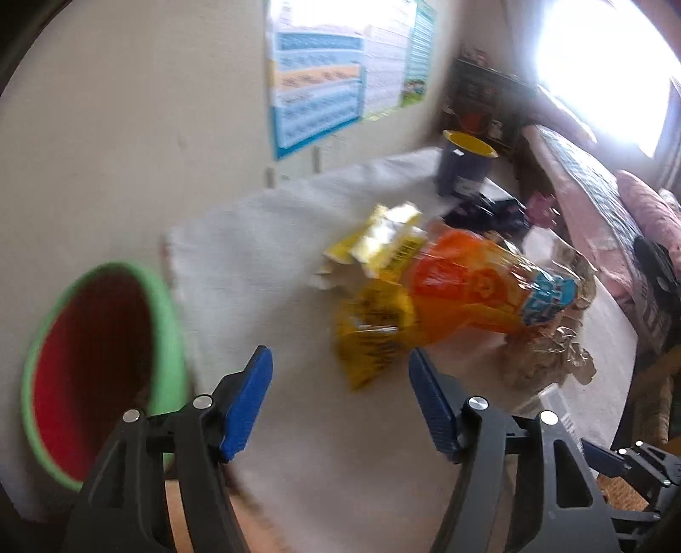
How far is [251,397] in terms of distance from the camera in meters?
0.086

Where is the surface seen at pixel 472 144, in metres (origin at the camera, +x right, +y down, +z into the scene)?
(0.210, -0.225, 0.332)

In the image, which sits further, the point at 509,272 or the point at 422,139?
the point at 422,139

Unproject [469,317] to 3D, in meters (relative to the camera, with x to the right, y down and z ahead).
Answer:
(0.095, 0.023, 0.175)

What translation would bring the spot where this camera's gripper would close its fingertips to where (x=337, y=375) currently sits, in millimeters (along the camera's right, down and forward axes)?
(-2, 32, 58)

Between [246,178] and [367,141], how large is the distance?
0.555 meters

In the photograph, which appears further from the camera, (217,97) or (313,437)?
(217,97)

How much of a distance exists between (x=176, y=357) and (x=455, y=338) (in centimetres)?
23.0

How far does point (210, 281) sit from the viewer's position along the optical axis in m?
0.233

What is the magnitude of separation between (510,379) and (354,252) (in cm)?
17.2

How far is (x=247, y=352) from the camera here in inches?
7.65

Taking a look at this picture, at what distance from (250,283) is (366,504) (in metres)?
0.210

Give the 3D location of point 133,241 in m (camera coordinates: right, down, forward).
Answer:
(-0.303, -0.065, 0.291)

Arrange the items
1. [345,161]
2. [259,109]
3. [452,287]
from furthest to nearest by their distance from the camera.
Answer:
[345,161]
[259,109]
[452,287]

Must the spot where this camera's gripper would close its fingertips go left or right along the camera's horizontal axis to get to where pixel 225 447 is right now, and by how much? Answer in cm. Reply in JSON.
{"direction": "left", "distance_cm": 3.3}

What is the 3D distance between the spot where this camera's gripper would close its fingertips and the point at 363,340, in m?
0.040

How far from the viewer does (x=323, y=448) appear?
0.155 meters

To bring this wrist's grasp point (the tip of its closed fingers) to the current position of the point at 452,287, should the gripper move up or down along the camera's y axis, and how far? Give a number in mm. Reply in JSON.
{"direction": "up", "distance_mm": 34}

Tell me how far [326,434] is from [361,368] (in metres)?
0.054

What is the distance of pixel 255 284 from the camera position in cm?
23.5

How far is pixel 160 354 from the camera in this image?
0.504ft

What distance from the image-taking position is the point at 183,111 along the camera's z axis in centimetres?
26.0

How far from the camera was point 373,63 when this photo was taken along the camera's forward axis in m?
0.582

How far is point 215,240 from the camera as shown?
0.879 feet

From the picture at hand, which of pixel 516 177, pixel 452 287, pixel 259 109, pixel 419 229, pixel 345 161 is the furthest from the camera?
pixel 516 177

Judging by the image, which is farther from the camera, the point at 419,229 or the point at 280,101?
the point at 280,101

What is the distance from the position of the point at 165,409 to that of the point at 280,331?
0.368 feet
